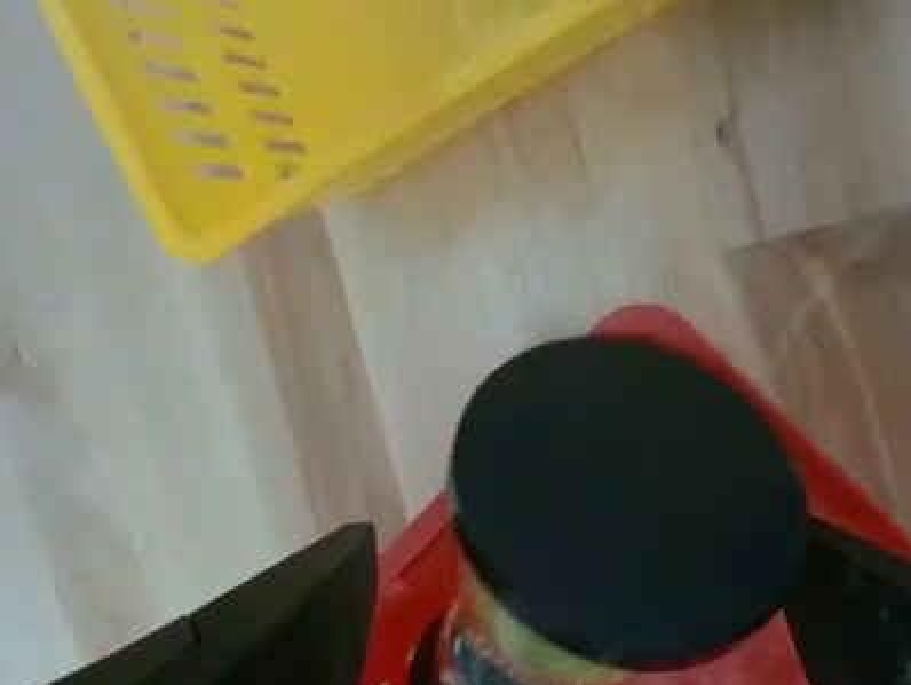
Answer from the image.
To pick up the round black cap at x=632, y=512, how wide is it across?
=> I'd say 40 mm.
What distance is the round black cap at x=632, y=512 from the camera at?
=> It's 82 mm away.
